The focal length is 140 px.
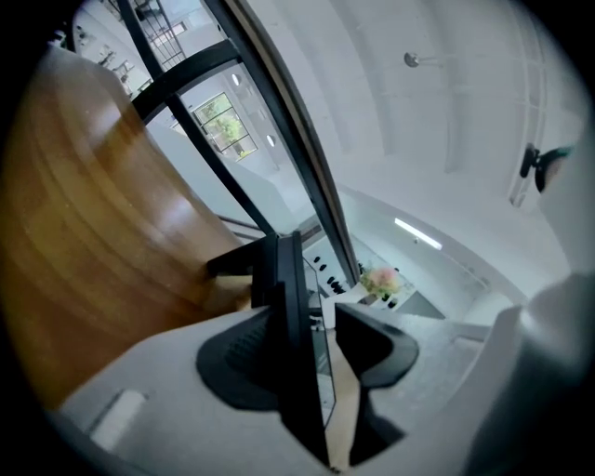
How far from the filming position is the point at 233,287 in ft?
0.598

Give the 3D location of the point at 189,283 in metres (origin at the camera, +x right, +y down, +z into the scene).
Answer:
(-0.112, 0.045, 0.113)

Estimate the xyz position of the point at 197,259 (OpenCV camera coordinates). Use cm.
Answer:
(-12.6, 2.7, 14.3)

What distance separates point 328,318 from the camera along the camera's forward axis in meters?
0.472

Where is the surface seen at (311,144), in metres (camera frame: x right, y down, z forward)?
(0.022, -0.235, 0.318)

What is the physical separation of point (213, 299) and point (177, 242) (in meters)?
0.075

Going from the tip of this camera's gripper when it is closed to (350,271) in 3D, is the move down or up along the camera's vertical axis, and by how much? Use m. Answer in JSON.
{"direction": "down", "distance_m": 0.133}

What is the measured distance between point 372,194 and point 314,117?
351.0 centimetres

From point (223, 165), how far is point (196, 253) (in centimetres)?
23.9

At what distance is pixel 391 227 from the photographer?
12.129 ft

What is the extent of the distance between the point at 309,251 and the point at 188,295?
14.420ft

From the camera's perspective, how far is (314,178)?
37.7 centimetres

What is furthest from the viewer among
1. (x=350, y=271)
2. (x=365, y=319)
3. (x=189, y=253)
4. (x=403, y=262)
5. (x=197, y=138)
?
(x=403, y=262)

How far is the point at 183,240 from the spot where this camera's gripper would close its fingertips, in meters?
0.159

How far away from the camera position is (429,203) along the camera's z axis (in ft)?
5.280

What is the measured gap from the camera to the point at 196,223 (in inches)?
7.05

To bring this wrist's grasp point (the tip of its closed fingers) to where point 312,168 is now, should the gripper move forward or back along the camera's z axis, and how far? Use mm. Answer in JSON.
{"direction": "forward", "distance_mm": 247}

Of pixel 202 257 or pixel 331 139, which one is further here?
pixel 331 139

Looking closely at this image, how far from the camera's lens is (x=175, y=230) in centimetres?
12.9

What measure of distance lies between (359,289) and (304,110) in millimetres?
585

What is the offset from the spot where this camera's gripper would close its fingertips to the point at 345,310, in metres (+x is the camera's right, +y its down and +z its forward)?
(0.020, -0.004, -0.023)

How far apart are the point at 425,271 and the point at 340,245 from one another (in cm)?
368.6

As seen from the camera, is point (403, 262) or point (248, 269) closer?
point (248, 269)

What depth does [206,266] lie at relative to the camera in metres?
0.153

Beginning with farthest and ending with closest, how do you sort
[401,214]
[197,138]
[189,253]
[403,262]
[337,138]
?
[337,138]
[403,262]
[401,214]
[197,138]
[189,253]

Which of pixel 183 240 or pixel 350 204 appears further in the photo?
pixel 350 204

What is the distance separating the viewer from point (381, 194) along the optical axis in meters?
2.173
